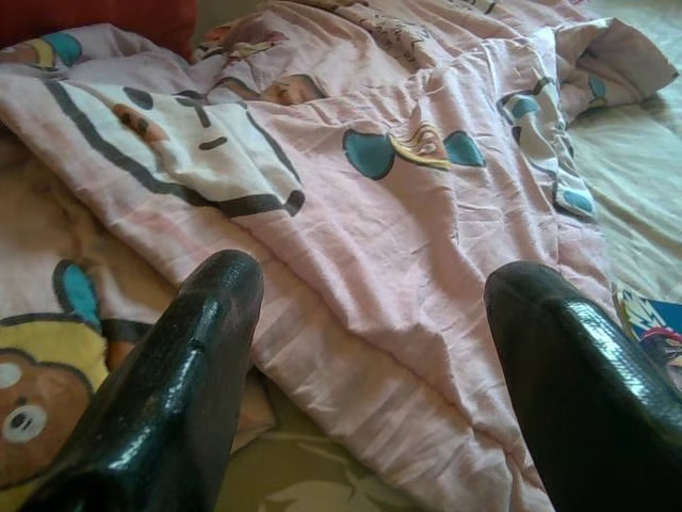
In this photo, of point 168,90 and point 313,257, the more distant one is point 168,90.
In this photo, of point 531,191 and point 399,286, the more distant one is point 531,191.
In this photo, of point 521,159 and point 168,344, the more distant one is point 521,159.
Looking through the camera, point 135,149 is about 22.8 centimetres away.
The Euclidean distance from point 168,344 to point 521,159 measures 42.8 centimetres.
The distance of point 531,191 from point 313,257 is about 24.8 centimetres.
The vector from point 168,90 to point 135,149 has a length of 20.4 centimetres.
